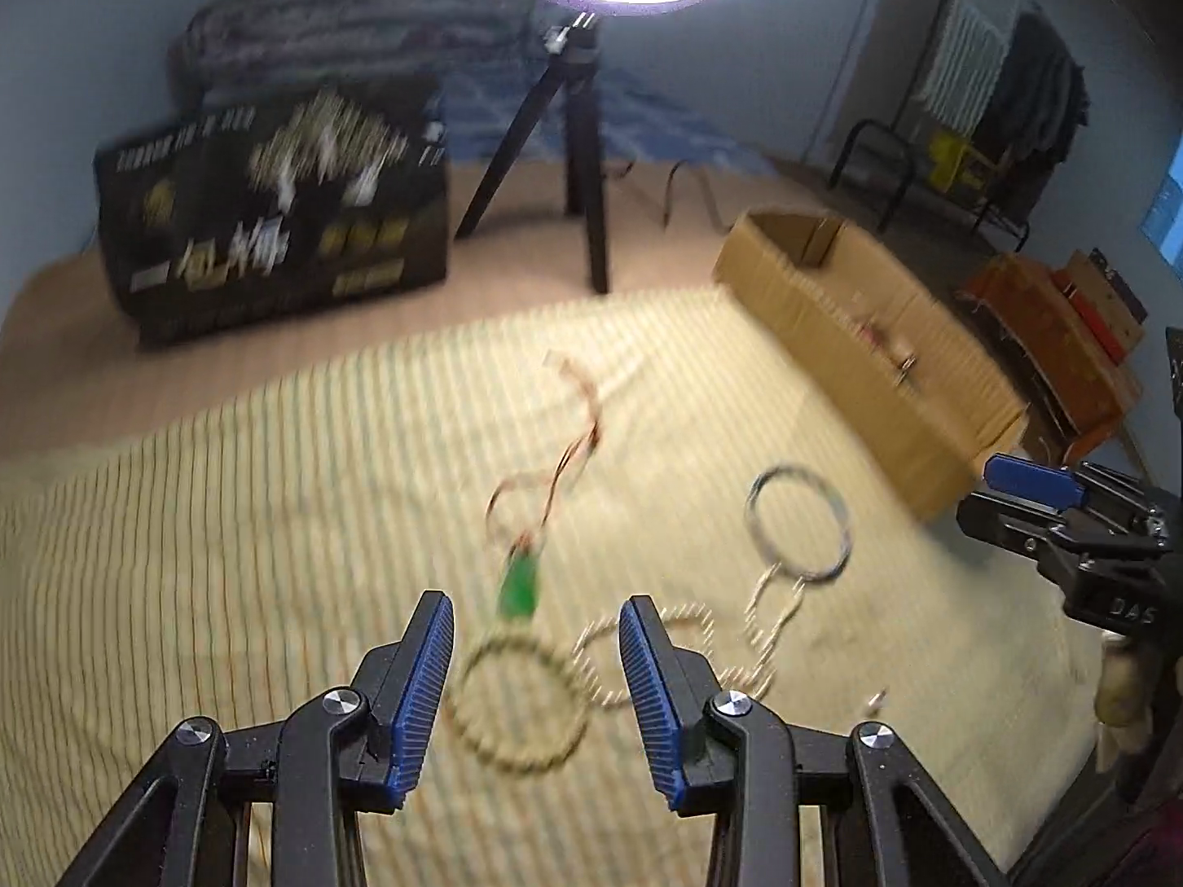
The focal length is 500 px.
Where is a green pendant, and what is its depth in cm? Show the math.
Position in the image: (520, 596)
Edge pixels: (517, 550), (517, 619)
Span in pixels = 619 - 550 = 69 px
Physical span ≈ 3.2 cm
Depth = focal length * physical span / span in pixels = 500 * 3.2 / 69 = 23.2 cm
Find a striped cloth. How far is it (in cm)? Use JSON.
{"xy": [221, 563], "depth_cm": 20.8}
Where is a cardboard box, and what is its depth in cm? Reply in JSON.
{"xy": [777, 265], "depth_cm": 29.1}
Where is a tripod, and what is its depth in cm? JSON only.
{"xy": [573, 48], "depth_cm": 22.7}
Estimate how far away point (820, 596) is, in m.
0.23
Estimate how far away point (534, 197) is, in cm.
42.4
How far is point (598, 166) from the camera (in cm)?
29.3
